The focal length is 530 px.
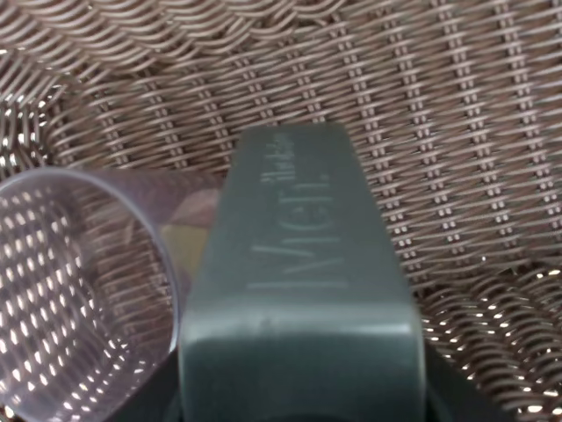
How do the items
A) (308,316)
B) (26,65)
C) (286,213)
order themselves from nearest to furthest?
1. (308,316)
2. (286,213)
3. (26,65)

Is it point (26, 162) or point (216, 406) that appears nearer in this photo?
point (216, 406)

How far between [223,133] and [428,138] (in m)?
0.088

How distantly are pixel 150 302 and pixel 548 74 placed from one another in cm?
19.4

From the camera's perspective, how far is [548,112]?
223mm

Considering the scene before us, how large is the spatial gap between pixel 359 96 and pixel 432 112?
0.031 meters

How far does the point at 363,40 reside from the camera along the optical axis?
0.224 metres

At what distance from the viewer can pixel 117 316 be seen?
0.769 feet

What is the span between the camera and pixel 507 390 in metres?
0.171

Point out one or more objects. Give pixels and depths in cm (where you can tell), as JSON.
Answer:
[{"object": "clear cup", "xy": [79, 290]}, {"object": "green bottle", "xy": [299, 290], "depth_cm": 8.0}]

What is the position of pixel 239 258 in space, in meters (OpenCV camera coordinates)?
(-0.008, 0.008, 0.089)

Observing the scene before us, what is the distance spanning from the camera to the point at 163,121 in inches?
9.31

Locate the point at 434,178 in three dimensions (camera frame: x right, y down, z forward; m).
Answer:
(0.064, -0.015, 0.229)

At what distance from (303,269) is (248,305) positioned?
12 mm

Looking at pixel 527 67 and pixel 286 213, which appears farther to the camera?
pixel 527 67

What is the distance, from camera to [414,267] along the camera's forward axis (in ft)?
0.775

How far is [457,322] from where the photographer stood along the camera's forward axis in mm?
211

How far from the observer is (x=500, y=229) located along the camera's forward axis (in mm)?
231
